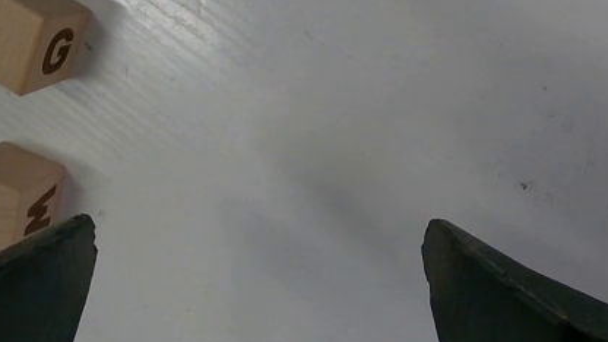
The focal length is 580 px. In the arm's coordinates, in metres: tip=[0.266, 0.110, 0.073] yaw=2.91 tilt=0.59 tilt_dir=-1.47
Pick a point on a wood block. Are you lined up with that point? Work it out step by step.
Wood block: at (21, 29)
Where the gripper would land: (303, 155)
Error right in the picture ≈ -0.087 m
Error up in the picture ≈ 0.046 m
Picture right, in the arm's axes = (cos(yaw), sin(yaw)) = (cos(2.91), sin(2.91)) = (-0.973, 0.230)
Picture up, in the arm's axes = (-sin(yaw), cos(yaw)) = (-0.230, -0.973)
Move = error right * picture right + error up * picture up = -0.087 * (-0.973, 0.230) + 0.046 * (-0.230, -0.973) = (0.074, -0.065) m
New position = tip + move = (0.266, 0.110) + (0.074, -0.065) = (0.340, 0.045) m
Length of the move = sqrt(0.074^2 + (-0.065)^2) = 0.098 m
Lined up (within 0.02 m)? 0.098 >= 0.02, so no
